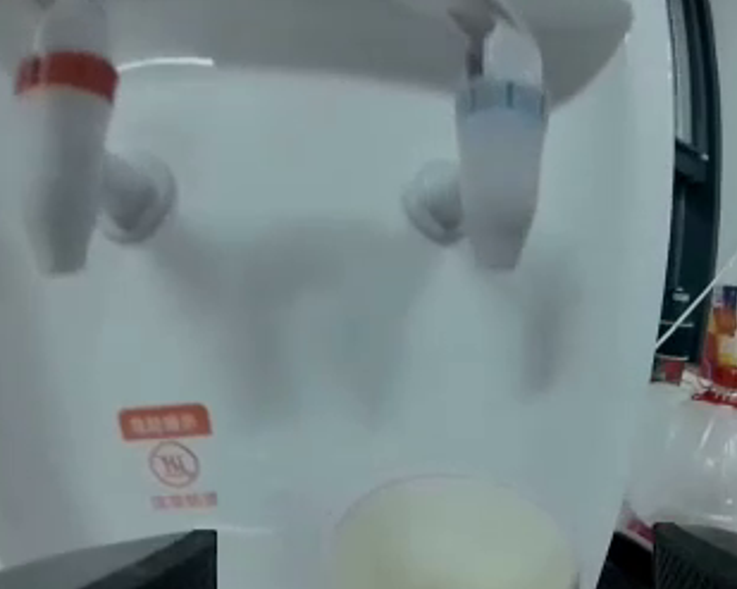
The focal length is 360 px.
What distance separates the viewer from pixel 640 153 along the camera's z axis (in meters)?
0.112

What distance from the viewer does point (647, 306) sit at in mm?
113

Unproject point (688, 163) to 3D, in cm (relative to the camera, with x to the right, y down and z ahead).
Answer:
(93.7, -45.4, 83.2)

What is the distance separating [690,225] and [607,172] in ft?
4.104

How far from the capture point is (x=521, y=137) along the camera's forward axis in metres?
0.074

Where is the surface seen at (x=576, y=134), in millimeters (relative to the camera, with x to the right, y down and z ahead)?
(75, -64, 120)

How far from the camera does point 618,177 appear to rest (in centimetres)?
11.7

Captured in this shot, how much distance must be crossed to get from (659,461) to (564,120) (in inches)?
21.22

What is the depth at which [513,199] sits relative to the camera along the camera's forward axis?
79 millimetres

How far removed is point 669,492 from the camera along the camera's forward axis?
1.186ft

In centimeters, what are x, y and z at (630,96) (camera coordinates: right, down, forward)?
(9.4, -8.1, 11.0)

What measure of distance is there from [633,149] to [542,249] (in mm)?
54

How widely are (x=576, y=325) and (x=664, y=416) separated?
1.642 ft

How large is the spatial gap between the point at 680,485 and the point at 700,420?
0.103m

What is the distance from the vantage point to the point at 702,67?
2.668 ft

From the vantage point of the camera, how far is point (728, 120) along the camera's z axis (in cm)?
77.0

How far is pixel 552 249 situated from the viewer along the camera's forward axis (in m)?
0.125
